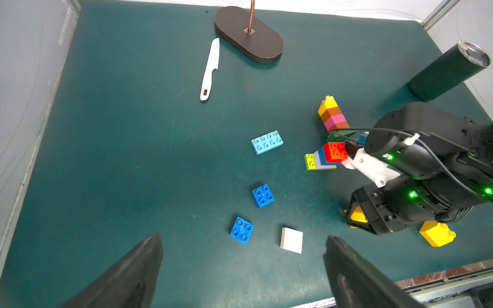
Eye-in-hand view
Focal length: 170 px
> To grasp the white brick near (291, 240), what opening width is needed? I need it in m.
The white brick near (291, 240): about 0.037 m.
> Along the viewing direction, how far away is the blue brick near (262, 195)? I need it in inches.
Depth: 12.5 in.
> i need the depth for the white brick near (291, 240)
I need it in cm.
The white brick near (291, 240) sits about 29.6 cm away.
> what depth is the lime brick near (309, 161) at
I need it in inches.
Its depth is about 14.3 in.
